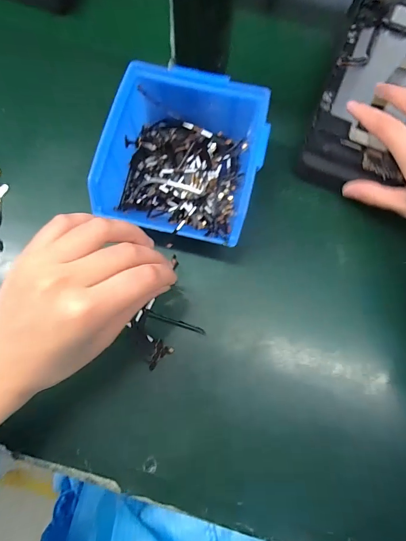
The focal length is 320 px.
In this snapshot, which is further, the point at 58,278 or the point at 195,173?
the point at 195,173

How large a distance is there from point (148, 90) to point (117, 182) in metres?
0.09

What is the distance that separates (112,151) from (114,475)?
0.26 m

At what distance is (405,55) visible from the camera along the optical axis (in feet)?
1.11

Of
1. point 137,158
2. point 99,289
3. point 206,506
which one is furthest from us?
point 137,158

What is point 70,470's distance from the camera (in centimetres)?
25.5

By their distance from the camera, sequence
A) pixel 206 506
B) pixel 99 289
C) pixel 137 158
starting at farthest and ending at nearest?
pixel 137 158, pixel 206 506, pixel 99 289

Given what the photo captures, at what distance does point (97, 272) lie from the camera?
17.3 centimetres

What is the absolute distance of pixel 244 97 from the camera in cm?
27.7

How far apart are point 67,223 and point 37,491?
0.53m

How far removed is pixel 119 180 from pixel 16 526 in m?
0.53

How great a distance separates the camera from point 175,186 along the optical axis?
0.29 m

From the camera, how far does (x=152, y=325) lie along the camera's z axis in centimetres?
27.7

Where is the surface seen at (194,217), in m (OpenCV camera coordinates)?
(-0.007, -0.046, 0.282)

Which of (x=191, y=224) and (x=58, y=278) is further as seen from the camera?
(x=191, y=224)

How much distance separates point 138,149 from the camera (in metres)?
0.31

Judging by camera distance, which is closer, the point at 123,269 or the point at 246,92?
the point at 123,269

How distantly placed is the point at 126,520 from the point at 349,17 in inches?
22.42

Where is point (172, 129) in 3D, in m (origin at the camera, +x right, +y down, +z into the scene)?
(-0.029, -0.137, 0.315)

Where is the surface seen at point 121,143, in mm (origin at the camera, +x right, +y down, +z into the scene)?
(-70, -109, 278)

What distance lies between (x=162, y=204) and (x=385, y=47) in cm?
29.0

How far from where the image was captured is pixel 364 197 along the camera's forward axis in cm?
29.5

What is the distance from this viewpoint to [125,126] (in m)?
0.28
